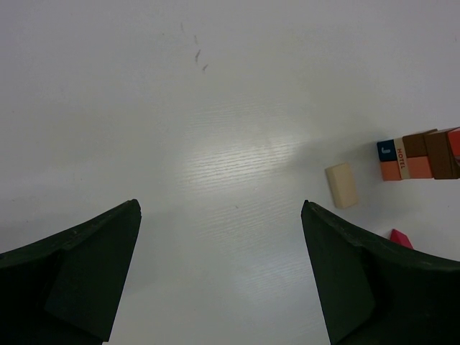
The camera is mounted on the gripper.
**Which side of centre, right or left, is the only one the orange block @ (419,164) is absent from?
A) left B) right**
A

**If the camera were pointing due north, would the pale wood block @ (341,179) be west or east of the orange block @ (419,164)?
A) west B) east**
A

**Suppose a robot labels objects in order along a horizontal pass, and the brown block @ (414,141) gets a later label than the pale wood block @ (341,179). Did it start at the right or left?
A) right B) left**
B

